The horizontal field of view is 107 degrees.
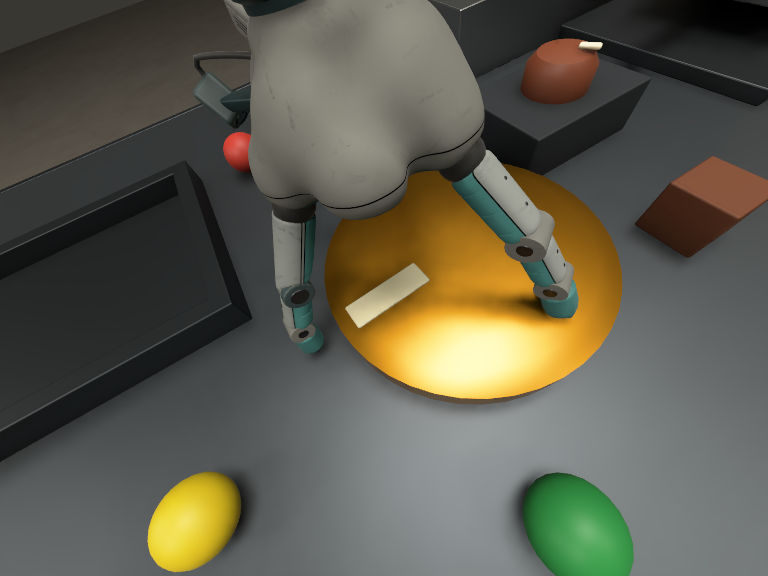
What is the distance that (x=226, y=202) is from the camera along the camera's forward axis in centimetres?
37.7

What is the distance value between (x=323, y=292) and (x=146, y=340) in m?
0.15

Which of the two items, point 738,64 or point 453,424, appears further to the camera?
point 738,64

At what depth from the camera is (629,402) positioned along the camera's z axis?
20.1 cm

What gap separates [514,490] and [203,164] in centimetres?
53.6

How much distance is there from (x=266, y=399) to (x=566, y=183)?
36.6 centimetres

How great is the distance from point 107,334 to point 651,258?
0.52 metres

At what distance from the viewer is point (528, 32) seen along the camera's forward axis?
0.43 metres

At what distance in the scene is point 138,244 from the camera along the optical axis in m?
0.35

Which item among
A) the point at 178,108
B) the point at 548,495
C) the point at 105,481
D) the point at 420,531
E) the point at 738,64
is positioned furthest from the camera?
the point at 178,108

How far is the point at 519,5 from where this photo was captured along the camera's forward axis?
1.279 ft

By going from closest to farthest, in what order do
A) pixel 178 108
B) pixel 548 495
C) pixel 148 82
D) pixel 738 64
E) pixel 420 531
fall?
pixel 548 495
pixel 420 531
pixel 738 64
pixel 178 108
pixel 148 82

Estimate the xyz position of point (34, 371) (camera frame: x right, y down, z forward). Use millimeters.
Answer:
(-339, 81, 278)

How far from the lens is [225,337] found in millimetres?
275

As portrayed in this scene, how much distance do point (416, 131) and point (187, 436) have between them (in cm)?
27.9

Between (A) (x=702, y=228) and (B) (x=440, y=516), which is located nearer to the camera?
(B) (x=440, y=516)

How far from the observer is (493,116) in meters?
0.30

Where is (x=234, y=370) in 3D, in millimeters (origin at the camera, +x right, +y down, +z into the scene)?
(-134, 74, 257)

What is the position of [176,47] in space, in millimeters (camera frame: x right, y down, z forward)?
(-2361, -2736, 3261)

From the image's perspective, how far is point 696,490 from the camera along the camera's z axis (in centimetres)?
17.3

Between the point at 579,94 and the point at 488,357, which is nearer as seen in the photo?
the point at 488,357

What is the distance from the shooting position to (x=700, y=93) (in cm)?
34.8

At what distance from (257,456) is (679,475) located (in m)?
0.28
